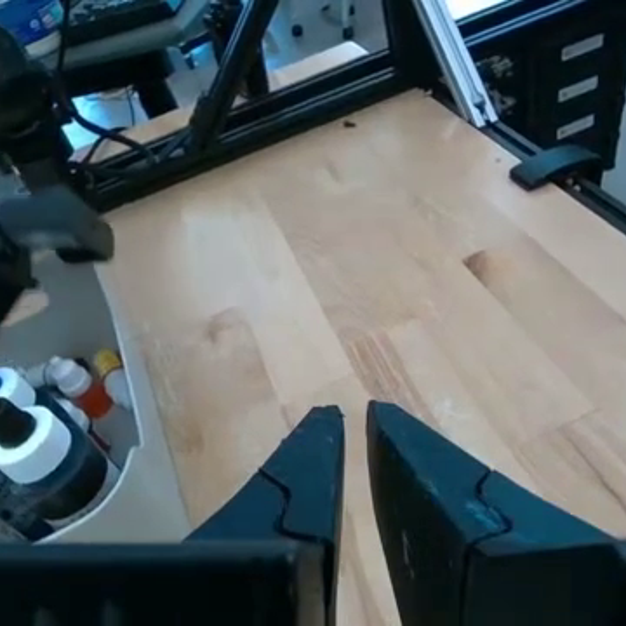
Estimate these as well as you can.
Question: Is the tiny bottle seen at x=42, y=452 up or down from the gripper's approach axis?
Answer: down

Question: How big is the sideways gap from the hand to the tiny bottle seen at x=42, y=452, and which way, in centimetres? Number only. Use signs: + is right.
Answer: -10.5

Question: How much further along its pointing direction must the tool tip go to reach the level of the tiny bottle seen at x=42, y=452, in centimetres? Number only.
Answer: 8.3

